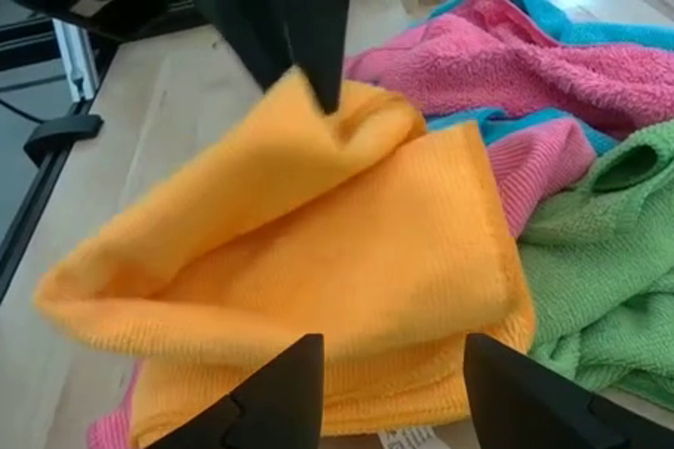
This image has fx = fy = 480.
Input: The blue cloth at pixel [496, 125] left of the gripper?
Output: No.
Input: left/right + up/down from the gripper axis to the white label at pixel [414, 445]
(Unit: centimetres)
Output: Right by 1.2 centimetres / down by 7.4 centimetres.
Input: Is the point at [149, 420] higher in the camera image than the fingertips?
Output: No.
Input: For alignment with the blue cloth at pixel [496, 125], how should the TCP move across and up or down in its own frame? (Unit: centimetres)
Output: Right by 6.0 centimetres / up by 3.9 centimetres.
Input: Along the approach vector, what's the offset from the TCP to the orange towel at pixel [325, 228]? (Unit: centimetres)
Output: 6.8 centimetres.
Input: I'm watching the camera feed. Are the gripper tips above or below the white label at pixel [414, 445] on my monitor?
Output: Above.
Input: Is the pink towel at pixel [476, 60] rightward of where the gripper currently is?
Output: Yes.
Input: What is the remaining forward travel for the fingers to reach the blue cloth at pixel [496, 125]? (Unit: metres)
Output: 0.156 metres.
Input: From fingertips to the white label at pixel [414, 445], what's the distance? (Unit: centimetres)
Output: 9.4 centimetres.
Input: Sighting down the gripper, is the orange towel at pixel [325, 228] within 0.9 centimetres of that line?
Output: No.
